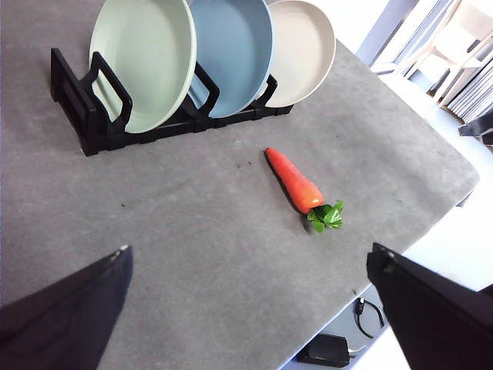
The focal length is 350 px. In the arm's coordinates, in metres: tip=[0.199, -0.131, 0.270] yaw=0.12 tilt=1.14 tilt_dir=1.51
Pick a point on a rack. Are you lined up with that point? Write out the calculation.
Rack: pixel (85, 116)
Where the gripper would land if it went straight down: below the picture
Gap right in the picture ≈ -0.138 m
Gap up in the picture ≈ 0.279 m
Picture right, in the arm's axes = (cos(yaw), sin(yaw)) = (cos(0.12), sin(0.12)) = (0.993, 0.120)
Picture up, in the arm's axes = (-sin(yaw), cos(yaw)) = (-0.120, 0.993)
Move = gap right × picture right + gap up × picture up = -0.138 × (0.993, 0.120) + 0.279 × (-0.120, 0.993) = (-0.171, 0.260) m
New position = tip + move = (0.199, -0.131) + (-0.171, 0.260) = (0.028, 0.129) m
Distance to move = √((-0.171)² + 0.260²) = 0.311 m
Lined up (within 0.02 m)? 0.311 ≥ 0.02, so no
